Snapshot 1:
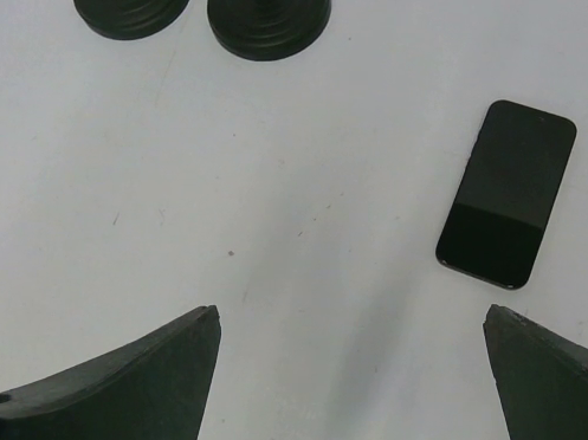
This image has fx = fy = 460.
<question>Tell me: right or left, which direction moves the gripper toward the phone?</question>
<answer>right</answer>
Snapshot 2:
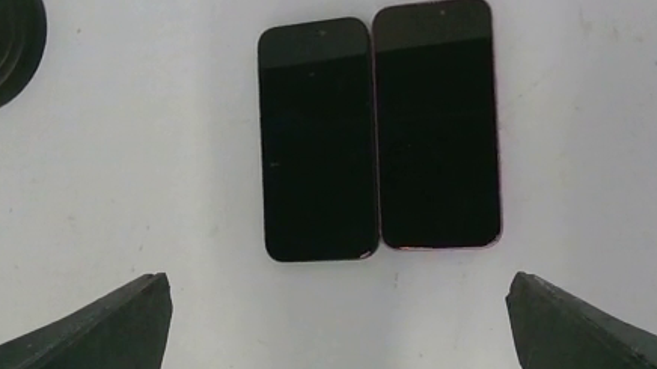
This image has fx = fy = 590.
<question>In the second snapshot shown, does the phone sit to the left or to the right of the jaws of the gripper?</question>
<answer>right</answer>
